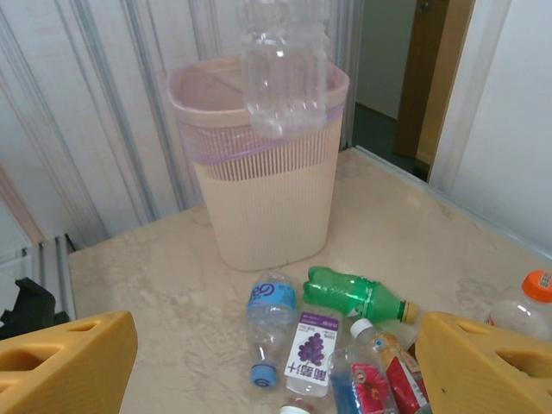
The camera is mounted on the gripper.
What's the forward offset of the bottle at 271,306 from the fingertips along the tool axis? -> The approach-axis offset between the TCP and the bottle at 271,306 is 292 millimetres.
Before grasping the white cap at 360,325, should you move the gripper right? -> Yes.
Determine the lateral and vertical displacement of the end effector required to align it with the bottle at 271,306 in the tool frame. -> To center the bottle at 271,306 on the tool axis, the gripper moves 8 millimetres to the left and 269 millimetres down.
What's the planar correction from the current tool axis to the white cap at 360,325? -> Aligning the claw with the white cap at 360,325 in the gripper's frame takes 112 millimetres to the right and 274 millimetres down.
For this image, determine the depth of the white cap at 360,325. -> Measured from the camera, the white cap at 360,325 is 451 millimetres away.
